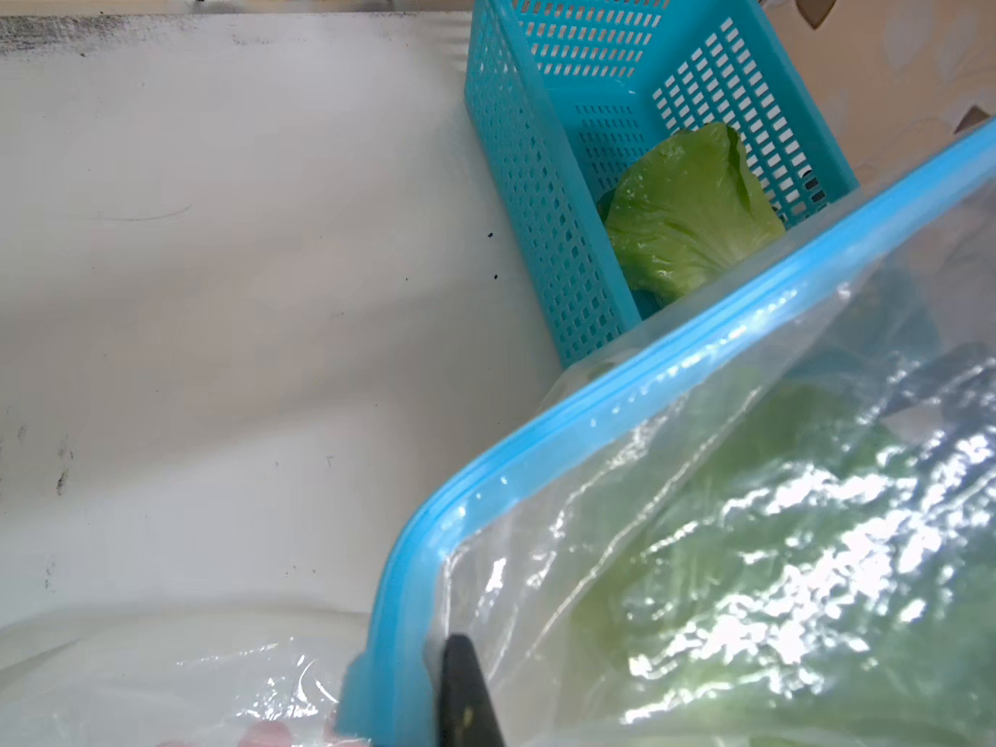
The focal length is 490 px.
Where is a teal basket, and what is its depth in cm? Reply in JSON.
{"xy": [624, 43], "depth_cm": 43.1}
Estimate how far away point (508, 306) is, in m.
0.35
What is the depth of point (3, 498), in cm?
22.6
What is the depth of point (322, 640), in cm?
24.9
